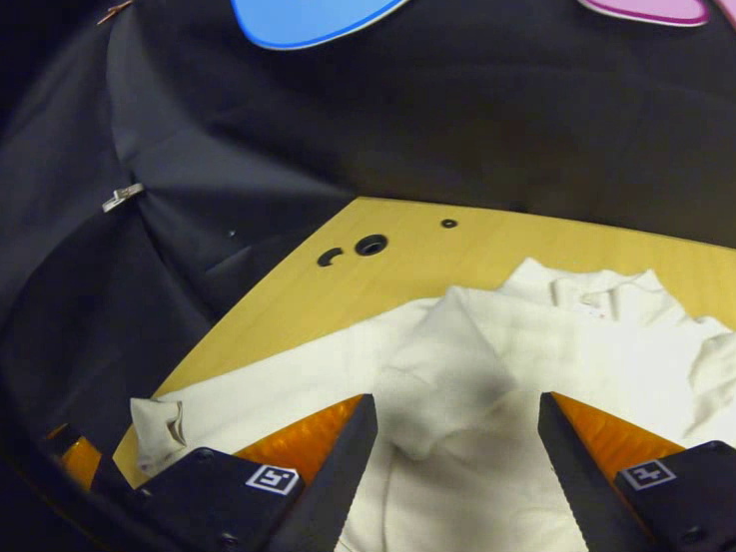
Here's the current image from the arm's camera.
depth of pixel x=479, y=36
Use centimeters.
22.6 cm
Compared to pixel x=382, y=75, how much farther from the lens is pixel x=173, y=222 (centimeters)?
30.0 cm
Is the gap between the camera and pixel x=511, y=92 smaller than 15 cm?
no
